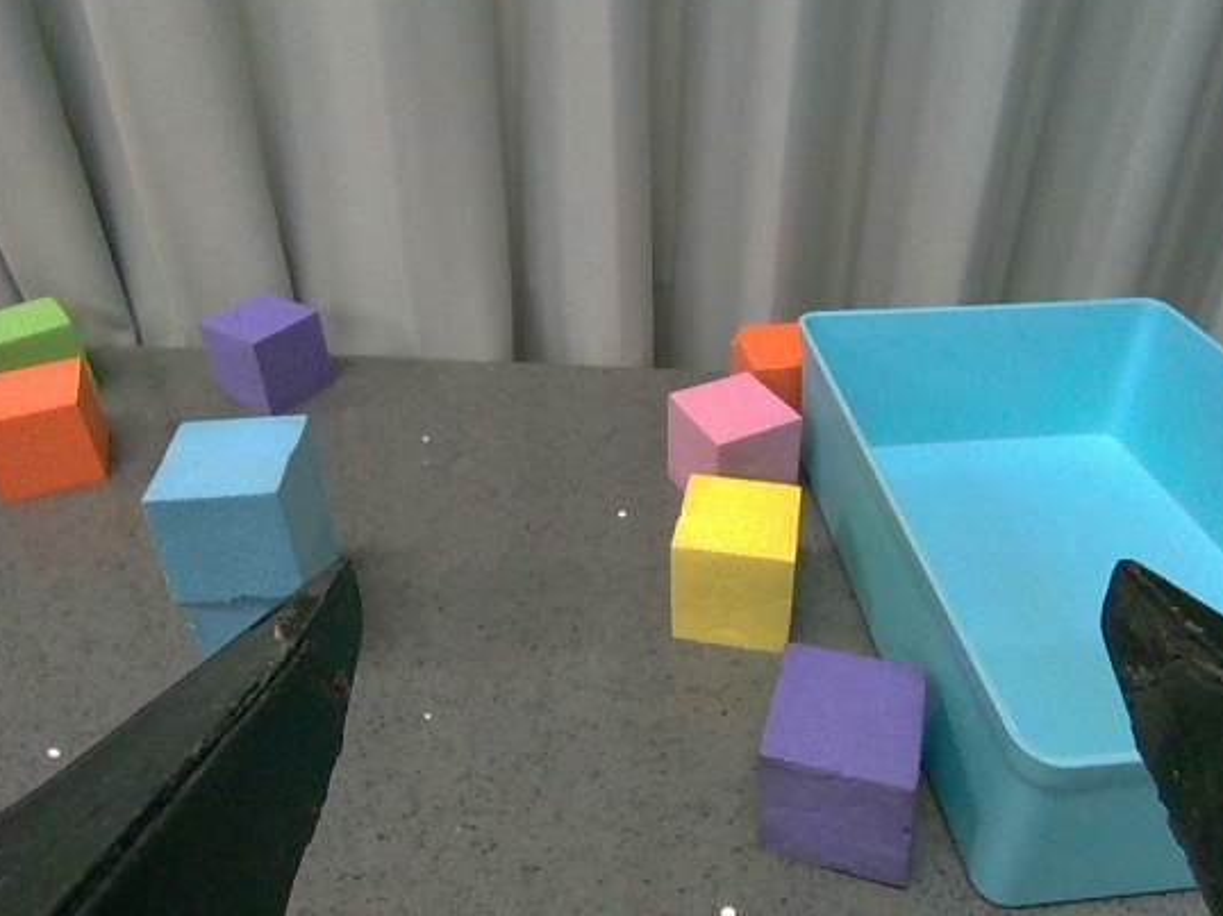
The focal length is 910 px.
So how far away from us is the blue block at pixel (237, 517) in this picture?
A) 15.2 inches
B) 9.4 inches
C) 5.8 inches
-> A
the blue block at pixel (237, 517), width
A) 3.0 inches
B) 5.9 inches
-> A
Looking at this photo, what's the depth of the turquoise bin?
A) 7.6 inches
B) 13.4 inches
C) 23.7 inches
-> C
